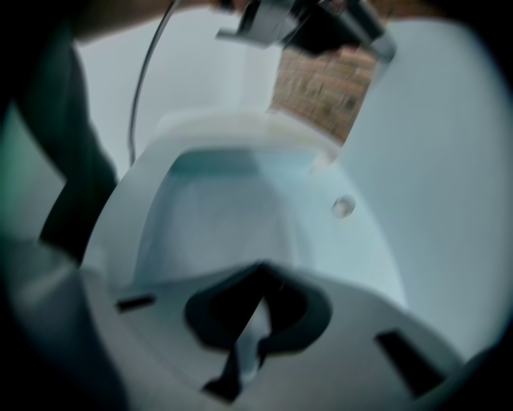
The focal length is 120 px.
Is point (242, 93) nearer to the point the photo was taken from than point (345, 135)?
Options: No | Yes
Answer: No
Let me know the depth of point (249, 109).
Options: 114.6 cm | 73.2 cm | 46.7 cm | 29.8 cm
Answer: 46.7 cm
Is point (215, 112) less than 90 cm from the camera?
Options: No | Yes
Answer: Yes
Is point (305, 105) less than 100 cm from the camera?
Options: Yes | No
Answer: Yes
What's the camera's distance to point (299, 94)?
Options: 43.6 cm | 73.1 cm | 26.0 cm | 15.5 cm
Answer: 43.6 cm
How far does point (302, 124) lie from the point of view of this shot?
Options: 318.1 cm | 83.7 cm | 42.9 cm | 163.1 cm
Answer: 42.9 cm
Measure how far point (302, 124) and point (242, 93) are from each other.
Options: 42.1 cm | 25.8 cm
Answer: 42.1 cm
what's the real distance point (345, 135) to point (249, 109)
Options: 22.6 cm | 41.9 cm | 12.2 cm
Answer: 41.9 cm
